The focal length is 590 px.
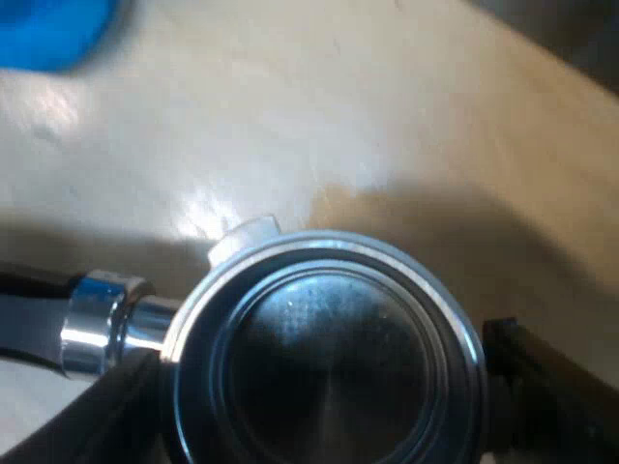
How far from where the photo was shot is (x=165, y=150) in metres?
0.165

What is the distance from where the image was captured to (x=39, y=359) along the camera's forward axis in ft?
0.443

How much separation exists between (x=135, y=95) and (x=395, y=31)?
0.237 ft

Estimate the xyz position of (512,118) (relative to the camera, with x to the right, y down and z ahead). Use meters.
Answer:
(0.048, -0.031, 0.148)

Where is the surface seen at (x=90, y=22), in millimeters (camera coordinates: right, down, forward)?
(-58, -56, 151)

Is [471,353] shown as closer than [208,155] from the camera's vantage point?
Yes

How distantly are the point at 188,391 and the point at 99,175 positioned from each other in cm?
8.7

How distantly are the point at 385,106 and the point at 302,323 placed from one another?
2.56 inches

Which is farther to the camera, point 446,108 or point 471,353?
point 446,108

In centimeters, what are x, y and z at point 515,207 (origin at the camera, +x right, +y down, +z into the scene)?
(5.0, -0.9, 15.1)

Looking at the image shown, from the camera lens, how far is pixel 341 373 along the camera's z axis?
4.63 inches

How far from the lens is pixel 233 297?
11.3cm

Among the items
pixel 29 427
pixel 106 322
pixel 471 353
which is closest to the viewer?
pixel 471 353

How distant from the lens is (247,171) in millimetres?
162

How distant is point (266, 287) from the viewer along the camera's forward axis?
11.8cm

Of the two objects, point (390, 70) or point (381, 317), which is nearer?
point (381, 317)

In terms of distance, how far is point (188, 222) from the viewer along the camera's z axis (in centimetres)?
16.7

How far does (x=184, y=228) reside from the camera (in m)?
0.167

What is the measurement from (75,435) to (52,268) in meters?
0.110

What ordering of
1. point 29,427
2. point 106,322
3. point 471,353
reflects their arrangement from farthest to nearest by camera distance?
point 29,427 → point 106,322 → point 471,353

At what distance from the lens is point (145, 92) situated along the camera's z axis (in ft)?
0.536
